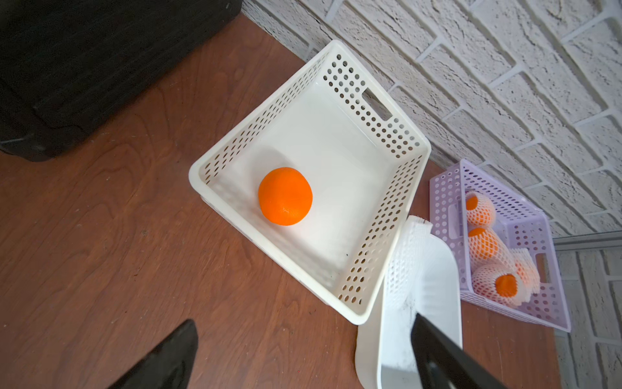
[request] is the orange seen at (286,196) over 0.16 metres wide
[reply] no
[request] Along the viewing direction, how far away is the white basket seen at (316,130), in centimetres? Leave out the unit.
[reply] 41.0
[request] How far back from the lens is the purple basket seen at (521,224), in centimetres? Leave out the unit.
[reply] 57.9
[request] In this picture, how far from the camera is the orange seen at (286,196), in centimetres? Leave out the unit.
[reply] 29.0
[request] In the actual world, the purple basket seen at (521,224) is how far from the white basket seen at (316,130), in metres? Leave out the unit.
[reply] 0.606
